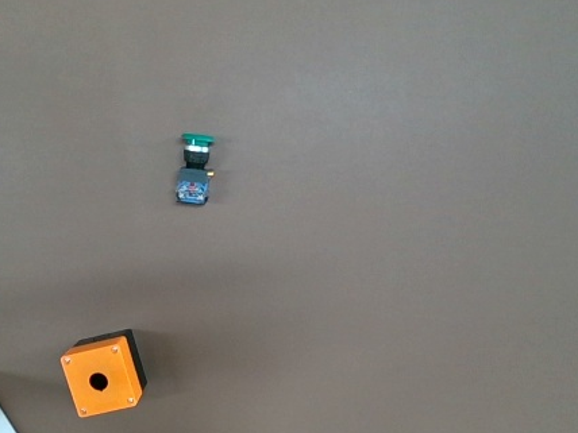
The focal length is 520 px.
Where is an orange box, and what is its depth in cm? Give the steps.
Pixel: (103, 370)
Opposite edges: (69, 384), (141, 363)
Size in pixels = sqrt((141 - 69)^2 + (384 - 363)^2) = 75 px
Real size ≈ 8.6 cm
Distance = focal length * real size / size in pixels = 520 * 8.6 / 75 = 59.6 cm
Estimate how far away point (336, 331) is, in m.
0.651
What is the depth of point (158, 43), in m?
0.594
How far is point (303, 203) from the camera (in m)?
0.623
